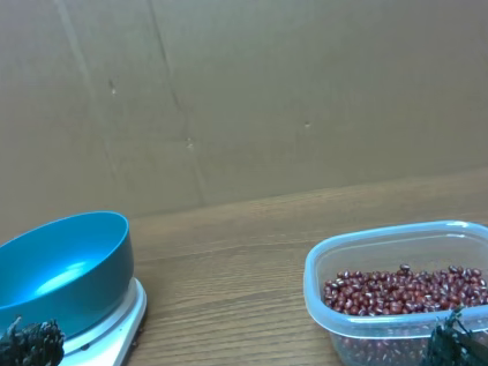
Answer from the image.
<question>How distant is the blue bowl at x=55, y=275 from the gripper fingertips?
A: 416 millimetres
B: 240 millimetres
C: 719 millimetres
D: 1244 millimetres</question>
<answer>A</answer>
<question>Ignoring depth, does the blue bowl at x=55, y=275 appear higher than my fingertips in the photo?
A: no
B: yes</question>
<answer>B</answer>
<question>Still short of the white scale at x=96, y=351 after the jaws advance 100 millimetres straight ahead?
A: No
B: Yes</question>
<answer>B</answer>
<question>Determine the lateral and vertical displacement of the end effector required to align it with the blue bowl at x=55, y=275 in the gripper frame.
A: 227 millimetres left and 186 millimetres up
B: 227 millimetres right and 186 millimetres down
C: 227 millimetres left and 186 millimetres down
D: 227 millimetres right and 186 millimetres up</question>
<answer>C</answer>
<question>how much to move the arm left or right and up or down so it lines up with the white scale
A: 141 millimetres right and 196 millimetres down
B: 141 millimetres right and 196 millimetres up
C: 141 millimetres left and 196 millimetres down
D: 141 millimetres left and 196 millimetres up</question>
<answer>C</answer>
